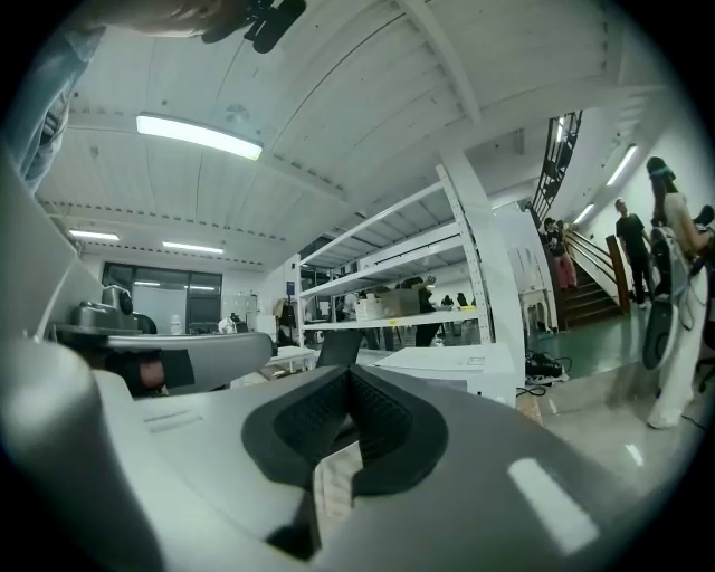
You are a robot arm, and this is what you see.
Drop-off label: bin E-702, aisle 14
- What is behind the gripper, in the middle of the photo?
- It is a white metal shelving unit.
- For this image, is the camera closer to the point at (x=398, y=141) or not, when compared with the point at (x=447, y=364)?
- nope
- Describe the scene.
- A wide fisheye view shows a large indoor workspace with a pale ceiling and long lights. Dark gripper jaws are in the foreground, with shelving behind them. Several people are around the room, some standing near a staircase on the right.
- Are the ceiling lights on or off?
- They are on.
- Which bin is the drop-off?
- Bin E-702
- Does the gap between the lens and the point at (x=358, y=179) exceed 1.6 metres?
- yep
